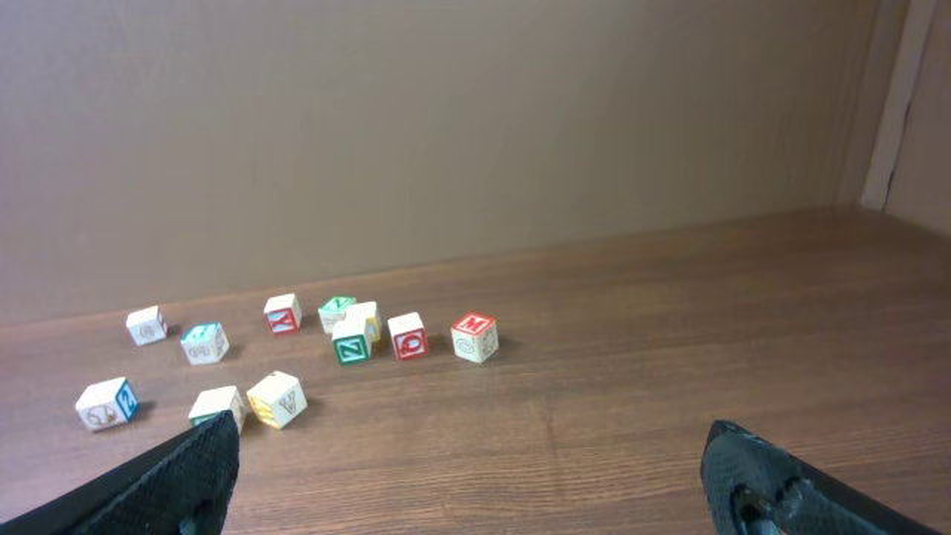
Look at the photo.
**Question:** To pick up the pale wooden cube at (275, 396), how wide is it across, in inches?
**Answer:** Probably around 1.7 inches.

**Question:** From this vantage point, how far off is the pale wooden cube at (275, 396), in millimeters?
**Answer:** Maybe 376 millimeters.

